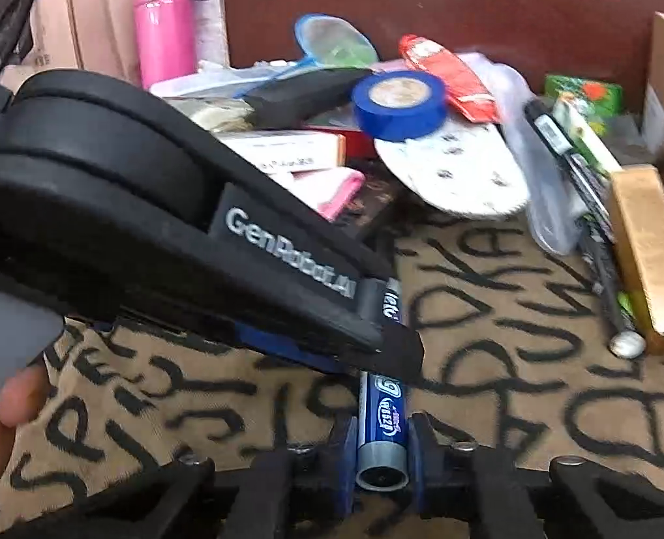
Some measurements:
**From the camera's point of view, is pixel <556, 337> or pixel <534, 395> farther away? Format: JSON**
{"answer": "pixel <556, 337>"}

**From the camera's point of view, is pixel <603, 145> or pixel <494, 129> farther away? Format: JSON**
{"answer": "pixel <494, 129>"}

**From the camera's point of view, is pixel <484, 270> or pixel <518, 526> farther away? Format: JSON**
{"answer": "pixel <484, 270>"}

**Tell me the distance from the viewpoint to pixel <399, 266>. In centimeters, please. Format: JSON**
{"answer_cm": 24.9}

**Compute the norm of the vector from pixel <556, 337> to pixel <518, 526>. In centimeters, please. Format: JSON**
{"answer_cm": 15.1}

